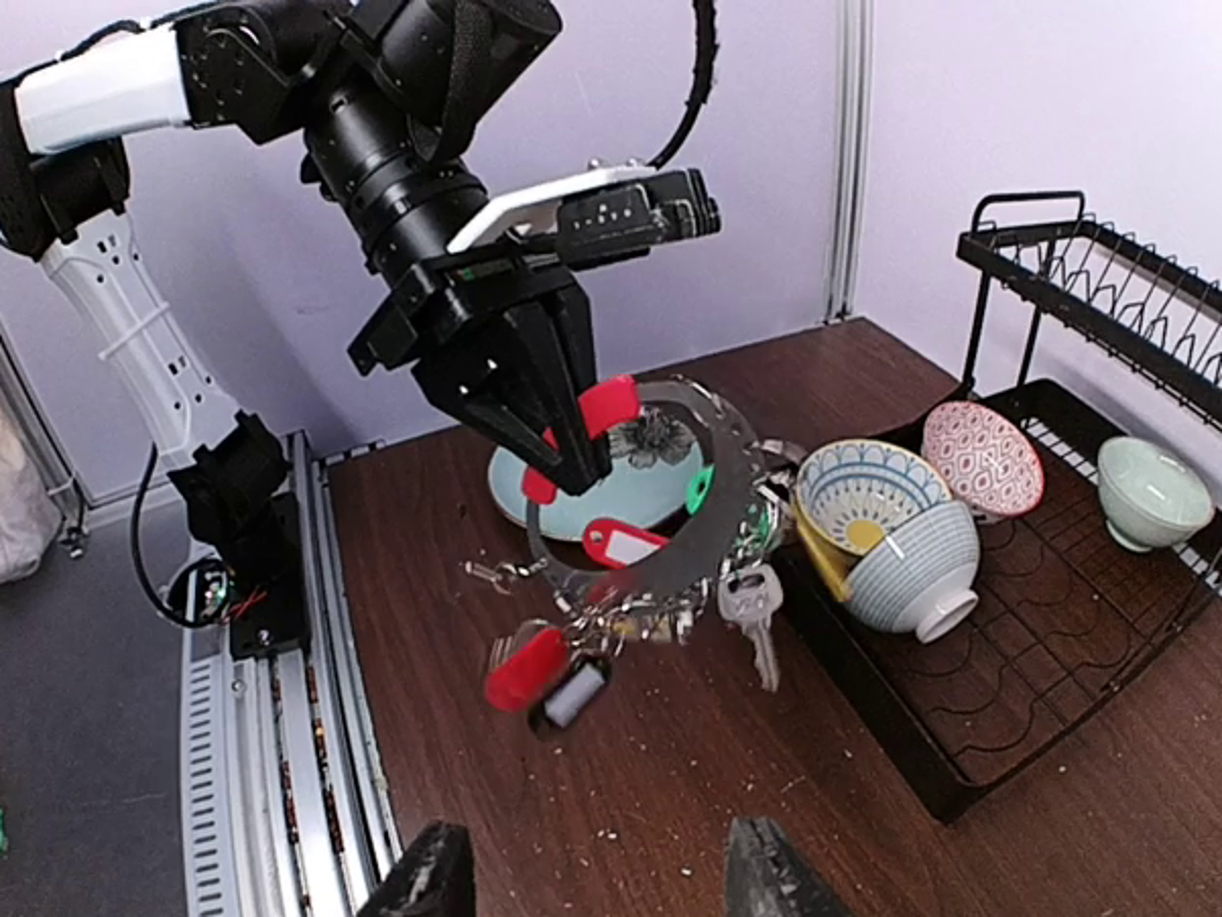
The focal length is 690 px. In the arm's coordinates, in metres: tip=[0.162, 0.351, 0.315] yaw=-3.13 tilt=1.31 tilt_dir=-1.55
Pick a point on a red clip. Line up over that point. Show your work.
Red clip: pixel (615, 543)
Where the gripper would land: below the image
Error right in the image: about 0.004 m
Error up in the image: about 0.179 m
Image right, in the arm's axes = (cos(yaw), sin(yaw)) = (cos(-3.13), sin(-3.13)) = (-1.000, -0.012)
Image up, in the arm's axes = (-sin(yaw), cos(yaw)) = (0.012, -1.000)
Move = error right * image right + error up * image up = 0.004 * (-1.000, -0.012) + 0.179 * (0.012, -1.000) = (-0.002, -0.179) m
Goal = tip + move = (0.162, 0.351) + (-0.002, -0.179) = (0.160, 0.172) m
Length of the move = sqrt((-0.002)^2 + (-0.179)^2) = 0.179 m
Lined up before the move (within 0.02 m)? 0.179 >= 0.02, so no
